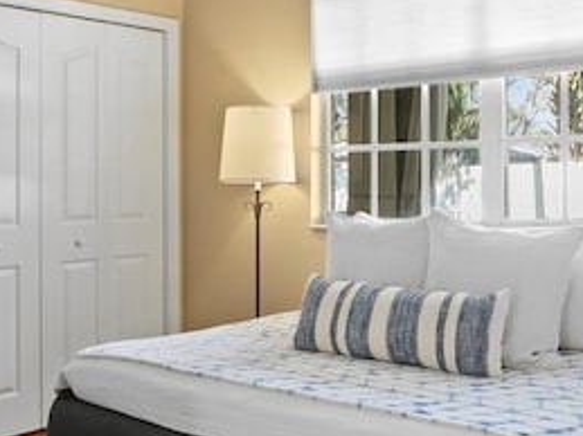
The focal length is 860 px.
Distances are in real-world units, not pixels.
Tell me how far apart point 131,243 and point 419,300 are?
2115mm

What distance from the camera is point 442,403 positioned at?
2256mm

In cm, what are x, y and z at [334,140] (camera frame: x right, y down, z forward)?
(21, -37, 410)

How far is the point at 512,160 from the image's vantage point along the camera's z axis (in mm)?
3446

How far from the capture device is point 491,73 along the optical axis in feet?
11.2

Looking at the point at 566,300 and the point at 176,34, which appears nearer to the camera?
the point at 566,300

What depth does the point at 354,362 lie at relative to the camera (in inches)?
110

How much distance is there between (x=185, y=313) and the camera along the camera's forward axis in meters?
4.74

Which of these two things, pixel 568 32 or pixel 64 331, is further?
pixel 64 331

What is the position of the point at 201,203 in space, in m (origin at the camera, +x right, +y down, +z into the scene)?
(-0.47, -0.08, 4.62)

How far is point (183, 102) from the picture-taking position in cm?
468

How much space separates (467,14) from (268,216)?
4.71 ft

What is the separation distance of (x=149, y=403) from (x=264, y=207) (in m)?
1.69

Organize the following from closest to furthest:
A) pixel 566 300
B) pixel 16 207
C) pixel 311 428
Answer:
pixel 311 428
pixel 566 300
pixel 16 207

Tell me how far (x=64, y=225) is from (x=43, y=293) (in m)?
0.33

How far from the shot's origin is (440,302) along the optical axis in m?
2.73

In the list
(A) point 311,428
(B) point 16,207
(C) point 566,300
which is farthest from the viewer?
(B) point 16,207

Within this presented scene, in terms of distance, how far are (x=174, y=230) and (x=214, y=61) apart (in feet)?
3.02

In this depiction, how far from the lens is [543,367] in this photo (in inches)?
104

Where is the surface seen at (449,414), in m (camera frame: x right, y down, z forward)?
(0.39, 0.49, 2.14)

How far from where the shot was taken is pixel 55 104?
416 centimetres

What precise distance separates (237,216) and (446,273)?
1.70m

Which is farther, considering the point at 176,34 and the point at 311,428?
the point at 176,34
